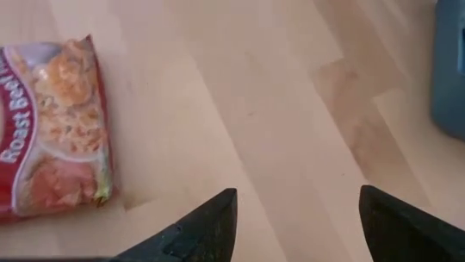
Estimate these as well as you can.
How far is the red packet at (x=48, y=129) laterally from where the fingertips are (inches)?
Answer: Just about 6.0in left.
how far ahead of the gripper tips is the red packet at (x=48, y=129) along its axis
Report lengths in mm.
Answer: That'd be 76mm.
